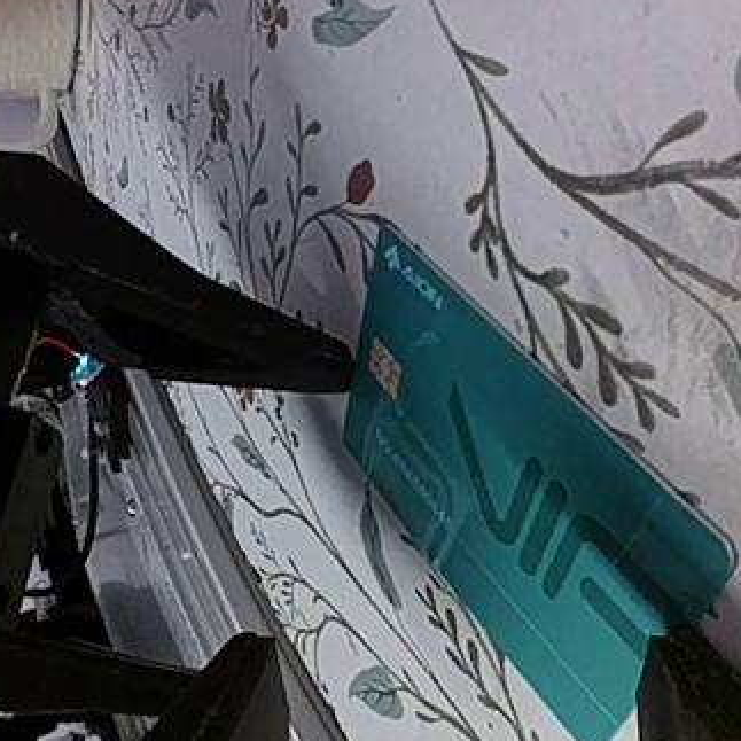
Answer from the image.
With respect to the fingers, the teal credit card is located on the right.
Only counting the approach direction, the teal credit card is forward of the fingertip plane by 0.8 inches.
